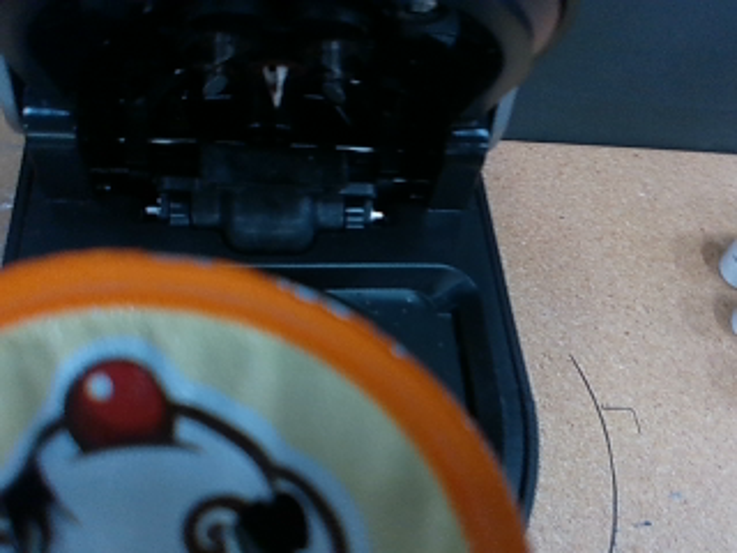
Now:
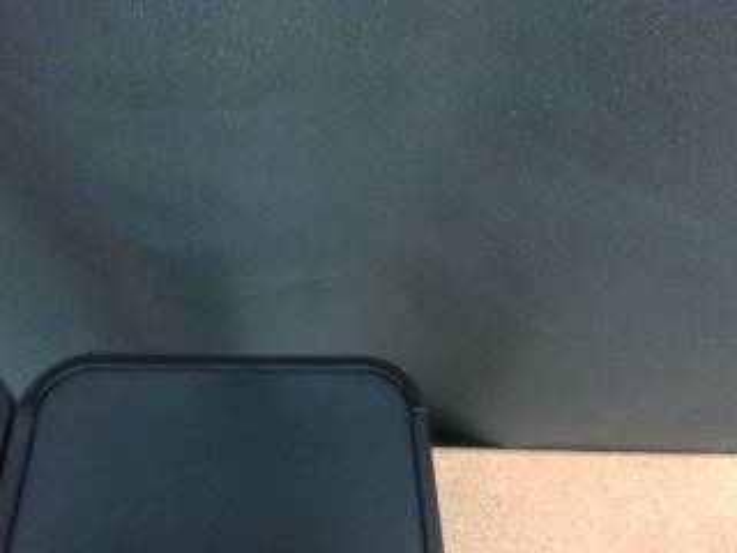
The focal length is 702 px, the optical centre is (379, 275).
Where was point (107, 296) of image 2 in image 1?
out of view
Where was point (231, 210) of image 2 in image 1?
out of view
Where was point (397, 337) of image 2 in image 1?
out of view
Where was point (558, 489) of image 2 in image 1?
[553, 170]
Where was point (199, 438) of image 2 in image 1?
out of view
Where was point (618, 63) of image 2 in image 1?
out of view
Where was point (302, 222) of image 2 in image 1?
out of view
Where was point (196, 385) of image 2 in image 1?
out of view
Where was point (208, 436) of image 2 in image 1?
out of view
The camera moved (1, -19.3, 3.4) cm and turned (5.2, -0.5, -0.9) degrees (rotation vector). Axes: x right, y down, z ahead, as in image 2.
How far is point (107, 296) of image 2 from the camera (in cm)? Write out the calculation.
Same point in image 1: out of view, so can't triangulate
Estimated depth ≈ 37.8 cm
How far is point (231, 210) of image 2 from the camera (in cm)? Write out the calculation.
Same point in image 1: out of view, so can't triangulate
Estimated depth ≈ 31.0 cm
